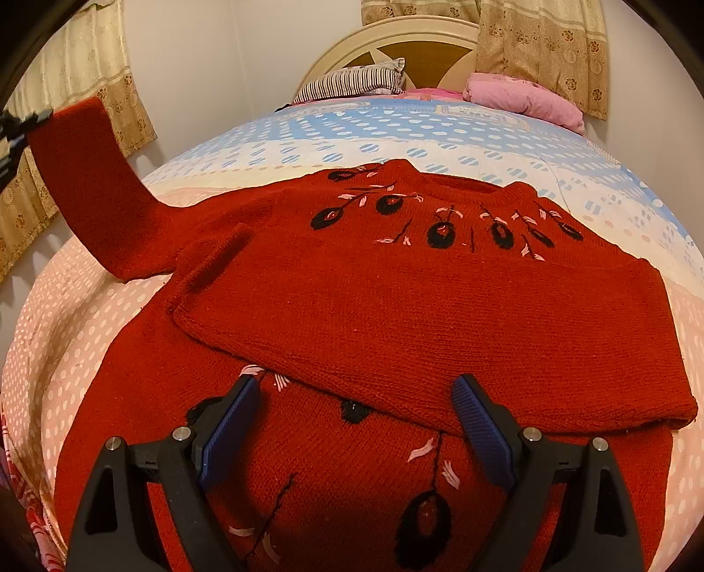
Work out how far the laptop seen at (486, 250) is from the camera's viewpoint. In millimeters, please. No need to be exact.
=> no laptop in view
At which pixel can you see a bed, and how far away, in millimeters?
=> (440, 131), 433 mm
